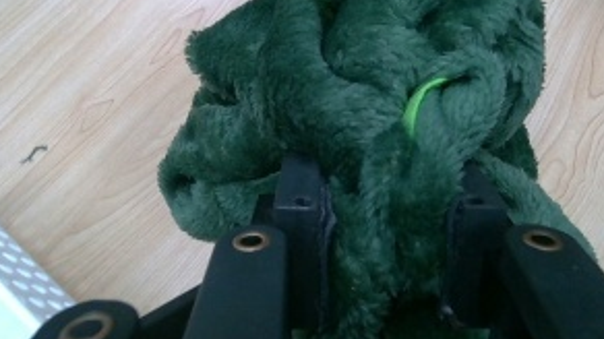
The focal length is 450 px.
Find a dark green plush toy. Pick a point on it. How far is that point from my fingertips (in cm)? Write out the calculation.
Where the fingertips would meet: at (361, 174), depth ~ 11.4 cm
Dark green plush toy: at (369, 69), depth ~ 8.0 cm
Forward = object depth - fingertip depth = 8.0 - 11.4 = -3.4 cm
Right of the fingertips ~ -0.1 cm
Down from the fingertips ~ -2.1 cm
Total distance = sqrt(forward**2 + right**2 + down**2) = sqrt((-3.4)**2 + (-0.1)**2 + (-2.1)**2) = 4.0 cm
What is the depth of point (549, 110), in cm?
29.5
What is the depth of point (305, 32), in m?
0.09
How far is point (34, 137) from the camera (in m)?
0.32
